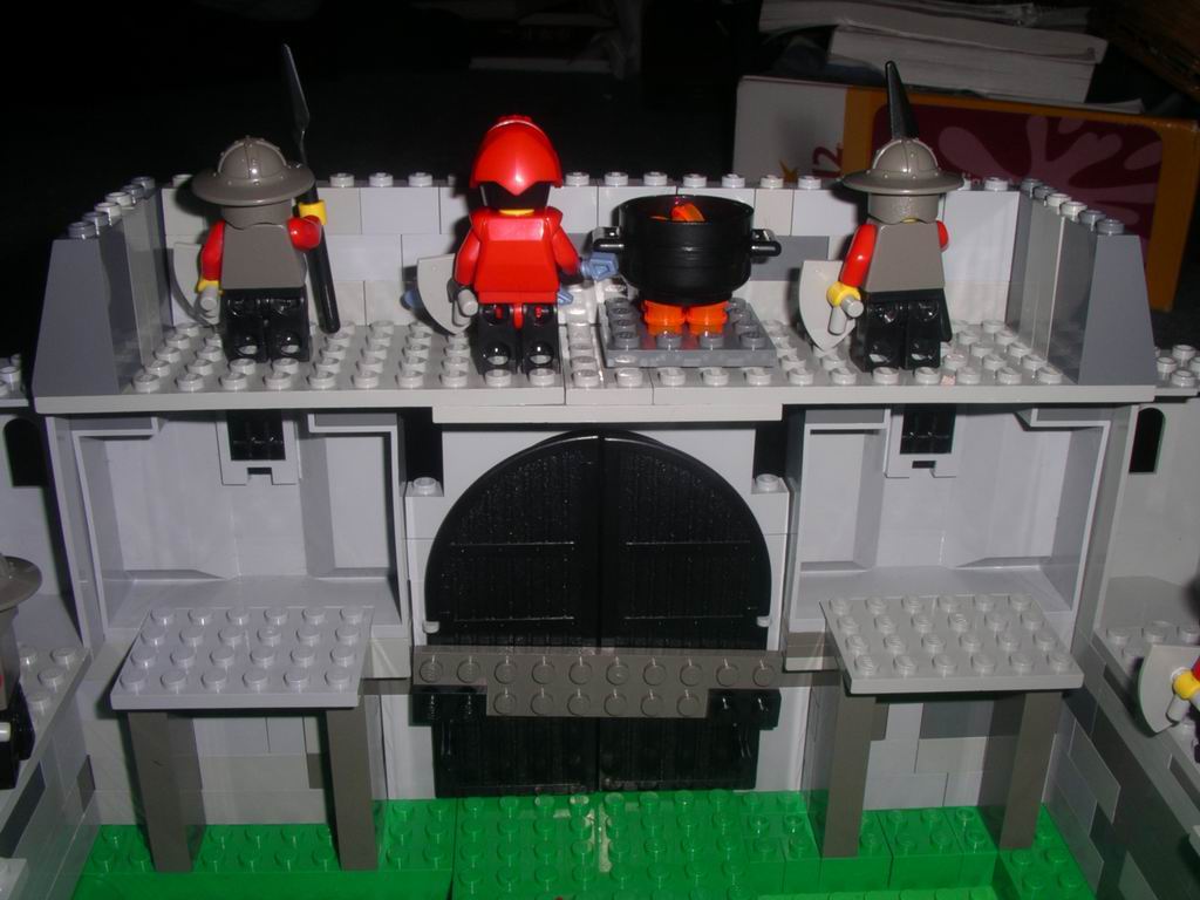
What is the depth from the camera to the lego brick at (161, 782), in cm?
26.1
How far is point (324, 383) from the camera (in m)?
0.251
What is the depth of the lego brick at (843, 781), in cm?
27.5
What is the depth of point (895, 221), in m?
0.226
